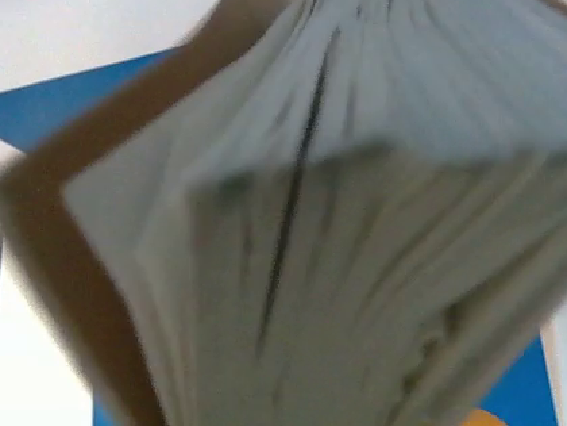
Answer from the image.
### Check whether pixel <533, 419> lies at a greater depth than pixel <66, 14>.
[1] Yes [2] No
1

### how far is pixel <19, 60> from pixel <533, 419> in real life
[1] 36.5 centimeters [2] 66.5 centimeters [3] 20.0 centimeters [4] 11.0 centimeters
2

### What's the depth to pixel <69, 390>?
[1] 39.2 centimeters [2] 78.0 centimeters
2

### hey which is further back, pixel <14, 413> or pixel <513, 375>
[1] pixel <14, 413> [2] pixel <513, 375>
1

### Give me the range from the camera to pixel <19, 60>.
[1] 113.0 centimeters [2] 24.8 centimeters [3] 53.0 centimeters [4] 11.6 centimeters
3

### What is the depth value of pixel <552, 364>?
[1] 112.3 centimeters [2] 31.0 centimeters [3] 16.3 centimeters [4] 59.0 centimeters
4

